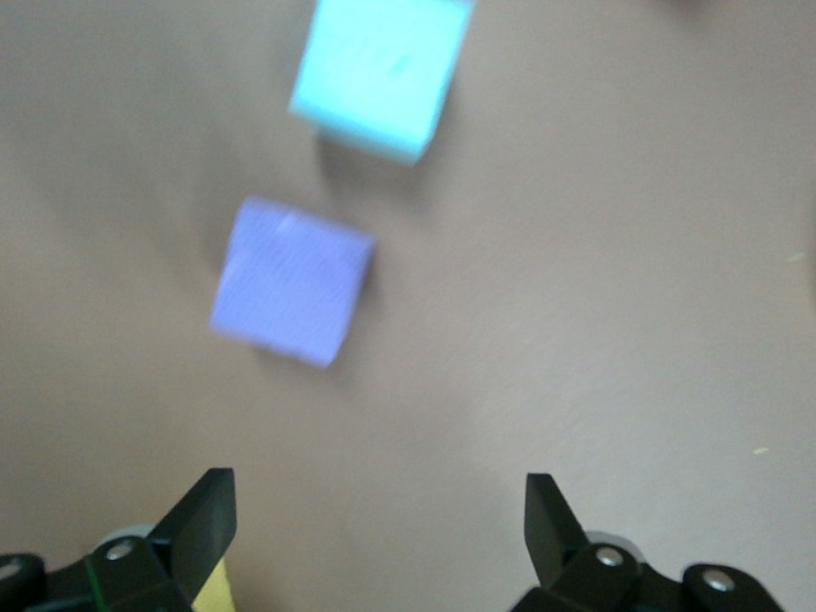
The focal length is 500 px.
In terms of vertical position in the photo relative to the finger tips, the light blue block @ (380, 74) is further up.
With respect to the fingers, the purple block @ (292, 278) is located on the left.
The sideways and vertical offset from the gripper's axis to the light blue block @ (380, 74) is 0 inches to the left and 6 inches up.
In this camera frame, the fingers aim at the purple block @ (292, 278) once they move up.
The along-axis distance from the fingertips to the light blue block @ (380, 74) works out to 2 inches.
